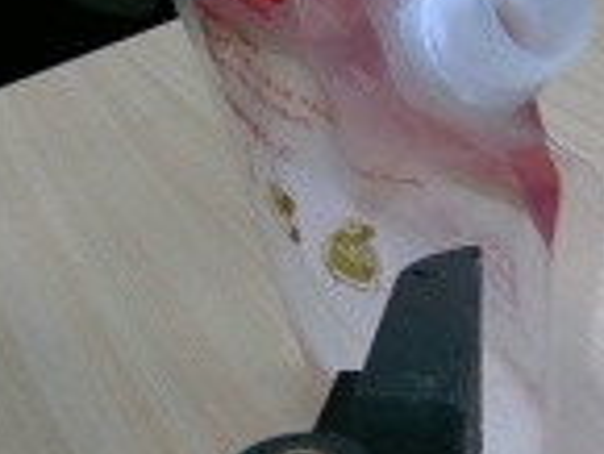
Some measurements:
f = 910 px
Query: What's the camera depth reading for point [376, 85]? Give it in cm.
Result: That's 15.5 centimetres.
Query: Who's farther from the camera here, point [243, 114] or point [376, 27]?
Result: It would be point [243, 114].
Query: Of point [293, 218] and point [6, 114], which sits deeper in the scene?
Result: The more distant is point [6, 114].
Query: Q: distance between point [243, 114] and point [376, 85]? Give it in cm.
Result: That's roughly 5.5 centimetres.
Query: Looking at this photo, what's the depth of point [172, 147]? Give it in cm.
Result: 44.4 centimetres.
Query: What's the range from the camera to point [227, 393]? Give it in cm.
Result: The camera is 33.0 centimetres from point [227, 393].
